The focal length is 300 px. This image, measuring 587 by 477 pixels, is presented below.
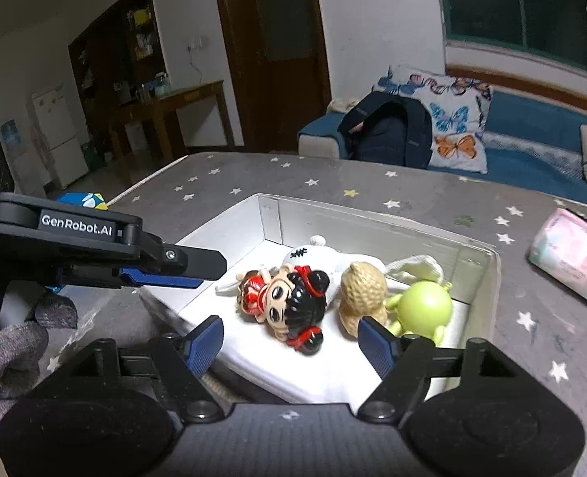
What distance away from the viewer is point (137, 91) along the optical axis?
90.49 inches

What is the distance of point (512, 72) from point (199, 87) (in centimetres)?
243.8

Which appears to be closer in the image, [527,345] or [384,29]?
[527,345]

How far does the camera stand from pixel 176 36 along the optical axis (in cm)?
221.9

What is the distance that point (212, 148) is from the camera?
9.316ft

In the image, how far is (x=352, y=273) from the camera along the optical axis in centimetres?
23.0

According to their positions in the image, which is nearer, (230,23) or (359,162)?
(359,162)

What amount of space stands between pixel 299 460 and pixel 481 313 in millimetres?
223

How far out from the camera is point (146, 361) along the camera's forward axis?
3.06 inches

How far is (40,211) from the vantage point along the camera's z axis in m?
0.10

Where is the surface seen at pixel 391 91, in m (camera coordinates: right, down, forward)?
(0.540, -0.817, 1.471)

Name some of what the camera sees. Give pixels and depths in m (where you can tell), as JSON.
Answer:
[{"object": "star-patterned grey table", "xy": [249, 178], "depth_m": 0.599}, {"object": "black-haired doll", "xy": [290, 301], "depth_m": 0.236}, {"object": "pink packet", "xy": [570, 257]}, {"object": "white plush", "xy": [331, 257], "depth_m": 0.287}, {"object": "white box", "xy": [489, 275], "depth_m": 0.218}, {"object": "tan peanut-shaped toy", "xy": [361, 296], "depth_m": 0.224}]

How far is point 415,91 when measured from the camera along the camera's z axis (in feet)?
4.55

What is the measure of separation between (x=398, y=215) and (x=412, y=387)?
0.38 meters

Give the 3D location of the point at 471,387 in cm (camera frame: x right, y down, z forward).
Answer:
(4.2, 3.5, 5.6)

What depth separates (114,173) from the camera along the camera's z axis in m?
3.28

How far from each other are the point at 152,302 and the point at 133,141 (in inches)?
174.77

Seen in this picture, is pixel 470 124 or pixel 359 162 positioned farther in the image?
pixel 470 124
